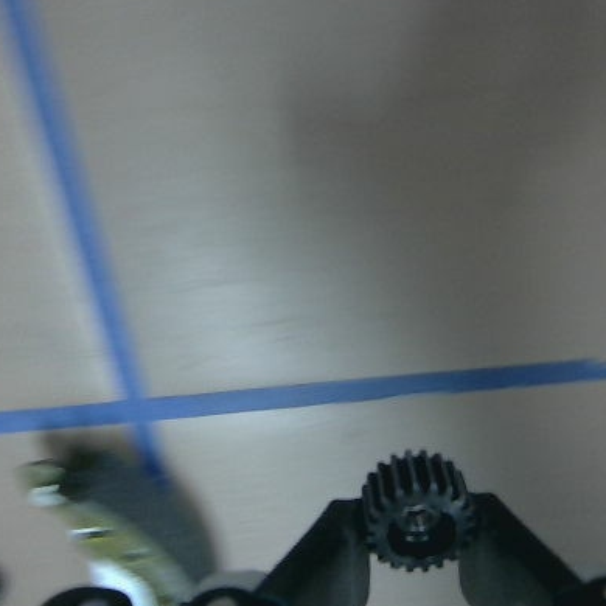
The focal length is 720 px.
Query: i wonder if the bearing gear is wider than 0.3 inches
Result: yes
